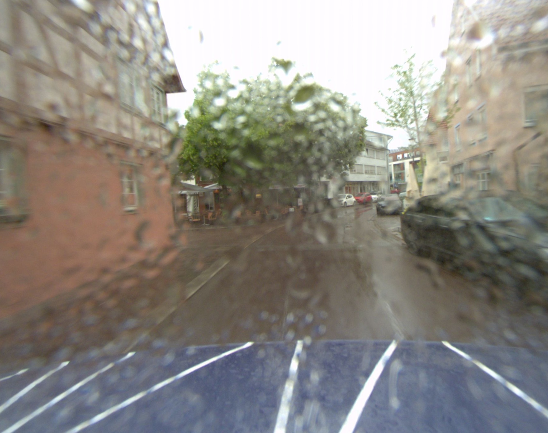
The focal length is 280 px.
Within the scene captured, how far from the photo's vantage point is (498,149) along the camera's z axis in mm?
9943

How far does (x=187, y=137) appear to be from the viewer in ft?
53.4

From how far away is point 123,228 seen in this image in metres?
7.24

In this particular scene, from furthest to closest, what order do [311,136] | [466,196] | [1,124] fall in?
[311,136] > [466,196] > [1,124]

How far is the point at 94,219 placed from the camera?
624cm

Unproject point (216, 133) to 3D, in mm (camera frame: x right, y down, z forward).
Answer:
(-2932, -4377, 15003)

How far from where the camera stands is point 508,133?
9243 millimetres

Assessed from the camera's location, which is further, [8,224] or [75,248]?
[75,248]

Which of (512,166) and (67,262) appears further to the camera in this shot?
(512,166)

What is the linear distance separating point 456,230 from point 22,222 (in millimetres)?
6859

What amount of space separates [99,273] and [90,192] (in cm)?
167

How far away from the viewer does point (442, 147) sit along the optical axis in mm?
25166

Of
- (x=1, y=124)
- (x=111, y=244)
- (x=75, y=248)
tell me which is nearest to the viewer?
(x=1, y=124)

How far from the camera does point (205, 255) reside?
8.65 m

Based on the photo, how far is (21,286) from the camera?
184 inches

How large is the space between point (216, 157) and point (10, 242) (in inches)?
534

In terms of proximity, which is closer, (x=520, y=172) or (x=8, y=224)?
(x=8, y=224)

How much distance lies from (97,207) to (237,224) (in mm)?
12349

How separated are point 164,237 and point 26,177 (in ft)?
15.5

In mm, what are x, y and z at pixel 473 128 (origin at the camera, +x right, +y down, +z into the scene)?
(10114, -4439, 13017)

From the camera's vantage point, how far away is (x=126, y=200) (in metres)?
7.98

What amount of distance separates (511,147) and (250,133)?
11.9 m

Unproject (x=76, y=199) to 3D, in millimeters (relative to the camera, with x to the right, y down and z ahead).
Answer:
(-3698, -343, 5774)
